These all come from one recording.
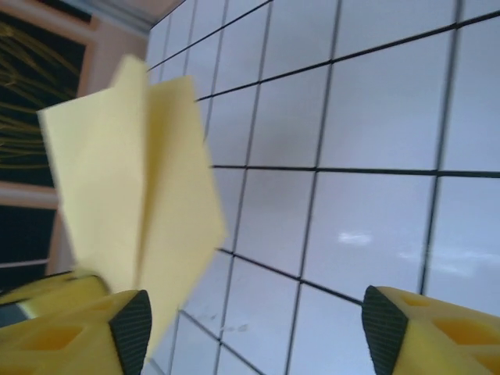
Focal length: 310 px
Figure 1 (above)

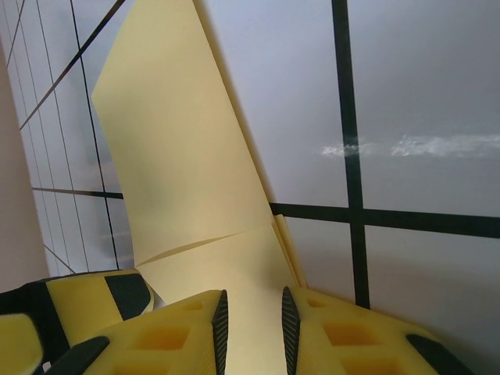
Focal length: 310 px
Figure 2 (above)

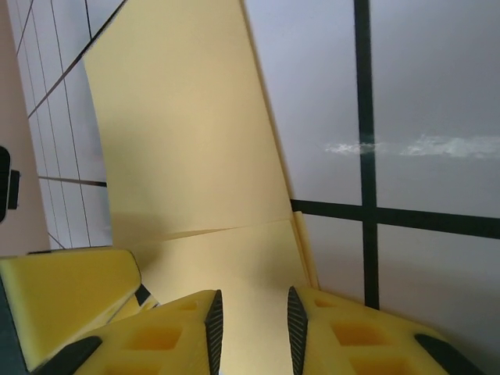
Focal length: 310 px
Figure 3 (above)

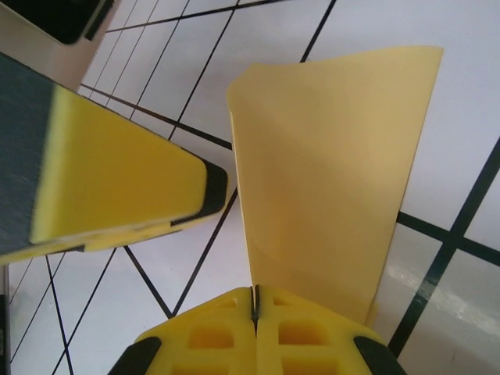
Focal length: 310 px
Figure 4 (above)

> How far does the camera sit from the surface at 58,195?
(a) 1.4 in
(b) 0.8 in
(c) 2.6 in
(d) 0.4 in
(c)
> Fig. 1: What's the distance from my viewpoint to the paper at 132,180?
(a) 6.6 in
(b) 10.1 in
(a)
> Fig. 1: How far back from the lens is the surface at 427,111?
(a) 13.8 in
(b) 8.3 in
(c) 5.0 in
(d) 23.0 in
(b)
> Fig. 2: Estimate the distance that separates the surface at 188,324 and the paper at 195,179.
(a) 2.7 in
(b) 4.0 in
(a)
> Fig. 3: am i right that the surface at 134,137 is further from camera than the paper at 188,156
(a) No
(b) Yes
(b)
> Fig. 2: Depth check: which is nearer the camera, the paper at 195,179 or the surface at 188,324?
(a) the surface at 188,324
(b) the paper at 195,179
(a)
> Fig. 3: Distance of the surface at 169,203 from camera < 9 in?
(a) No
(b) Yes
(b)
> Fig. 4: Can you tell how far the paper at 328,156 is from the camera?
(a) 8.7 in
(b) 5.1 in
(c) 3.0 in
(b)
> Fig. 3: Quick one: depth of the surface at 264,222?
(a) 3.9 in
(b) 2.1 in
(a)
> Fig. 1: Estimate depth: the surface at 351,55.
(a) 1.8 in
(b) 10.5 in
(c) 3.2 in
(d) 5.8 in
(b)
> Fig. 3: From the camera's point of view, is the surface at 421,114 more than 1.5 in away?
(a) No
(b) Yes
(b)
